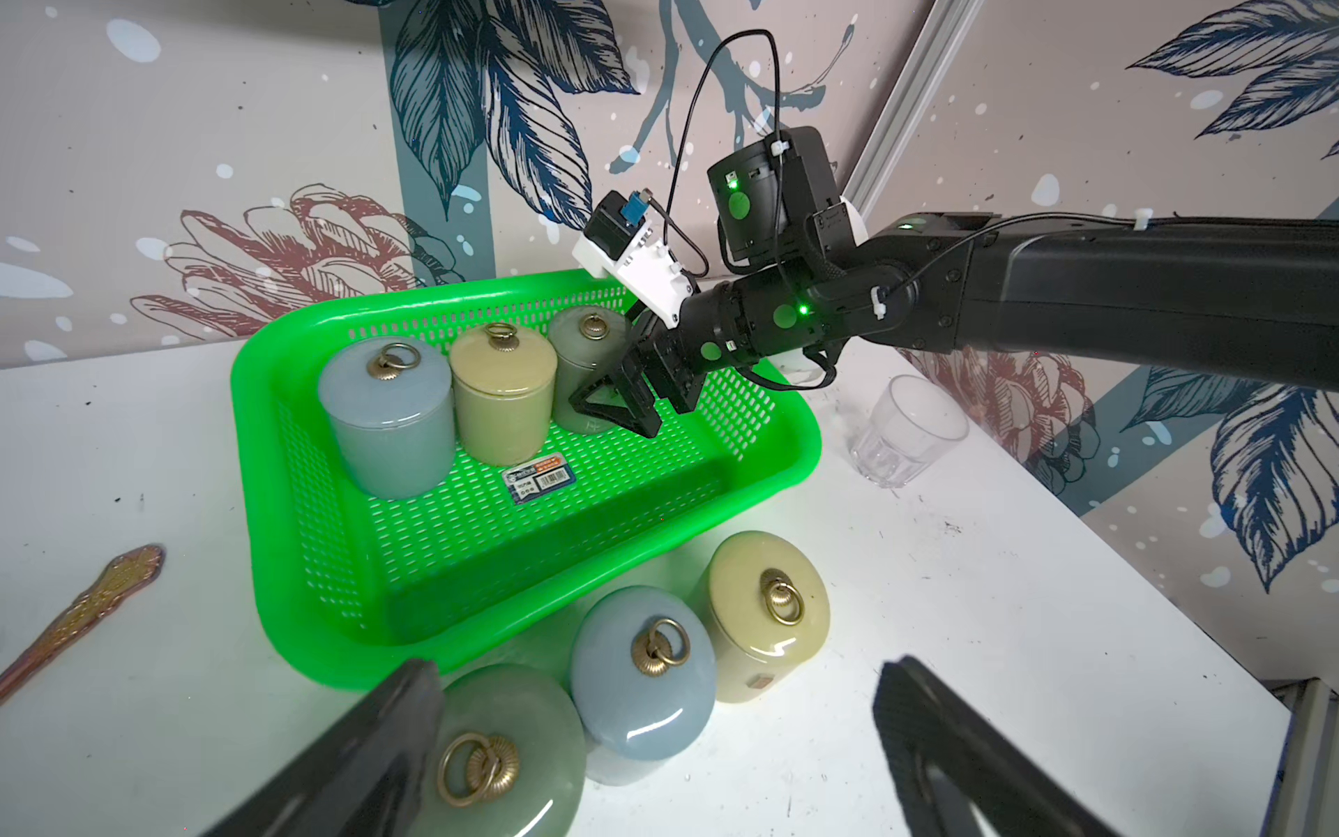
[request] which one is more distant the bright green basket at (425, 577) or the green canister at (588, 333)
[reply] green canister
